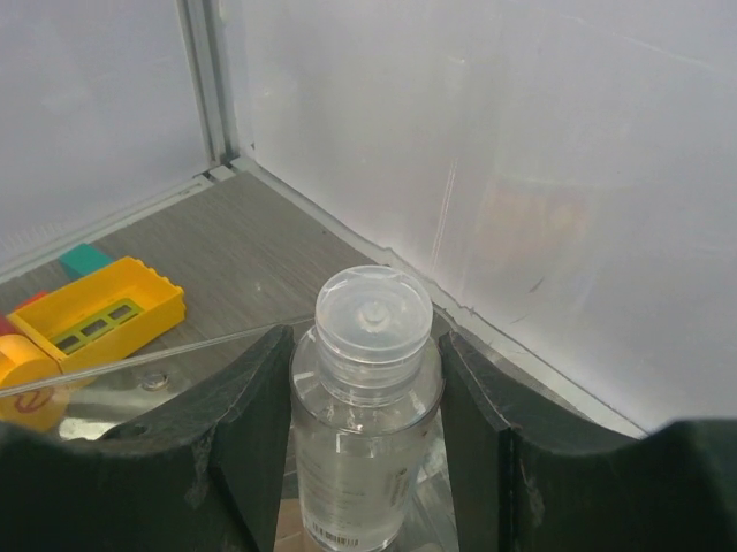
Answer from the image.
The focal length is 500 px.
| the spot at pixel (451, 200) depth from viewpoint | 40.1 centimetres. |
| the spot at pixel (616, 409) depth from viewpoint | 37.1 centimetres. |
| the spot at pixel (404, 301) depth value | 12.0 centimetres. |
| distance the spot at pixel (707, 472) to the spot at pixel (716, 104) | 27.8 centimetres. |
| the spot at pixel (146, 190) z distance from camera | 55.8 centimetres. |
| the spot at pixel (663, 506) to the spot at pixel (616, 409) dist | 38.0 centimetres. |
